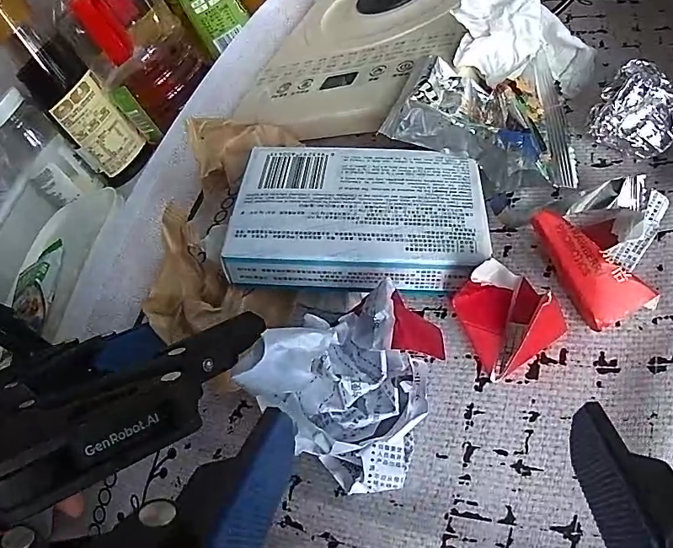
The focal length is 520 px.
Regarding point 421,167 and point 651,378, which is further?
point 421,167

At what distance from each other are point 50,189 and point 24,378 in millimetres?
290

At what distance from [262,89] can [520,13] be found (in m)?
0.191

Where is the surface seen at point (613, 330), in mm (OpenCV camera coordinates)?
(101, 21, 170)

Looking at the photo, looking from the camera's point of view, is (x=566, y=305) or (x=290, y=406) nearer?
(x=290, y=406)

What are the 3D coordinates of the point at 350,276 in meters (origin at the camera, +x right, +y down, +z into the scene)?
(0.006, 0.001, 0.202)

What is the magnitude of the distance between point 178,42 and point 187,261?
0.227 meters

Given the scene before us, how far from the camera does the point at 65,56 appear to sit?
1.164 ft

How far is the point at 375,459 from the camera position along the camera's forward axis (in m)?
0.172

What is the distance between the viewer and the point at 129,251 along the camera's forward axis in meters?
0.321

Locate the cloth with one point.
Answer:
[591,545]

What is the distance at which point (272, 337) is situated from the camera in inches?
6.20

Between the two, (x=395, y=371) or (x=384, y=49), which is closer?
(x=395, y=371)

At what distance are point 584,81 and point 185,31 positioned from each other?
312mm

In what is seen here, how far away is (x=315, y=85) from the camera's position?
0.312 meters

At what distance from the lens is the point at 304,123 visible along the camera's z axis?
0.966ft

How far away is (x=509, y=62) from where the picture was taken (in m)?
0.227

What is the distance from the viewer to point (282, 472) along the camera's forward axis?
107mm
